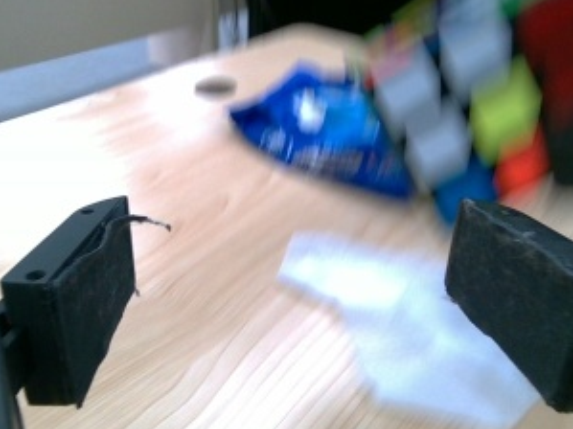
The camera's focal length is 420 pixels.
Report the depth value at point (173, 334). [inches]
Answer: About 8.6 in from the camera.
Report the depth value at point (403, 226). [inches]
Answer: About 11.8 in from the camera.
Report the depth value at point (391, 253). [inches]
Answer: About 11.0 in from the camera.
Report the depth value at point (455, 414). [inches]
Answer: About 7.8 in from the camera.
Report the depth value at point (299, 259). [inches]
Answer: About 10.5 in from the camera.
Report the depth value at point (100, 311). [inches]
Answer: About 3.1 in from the camera.
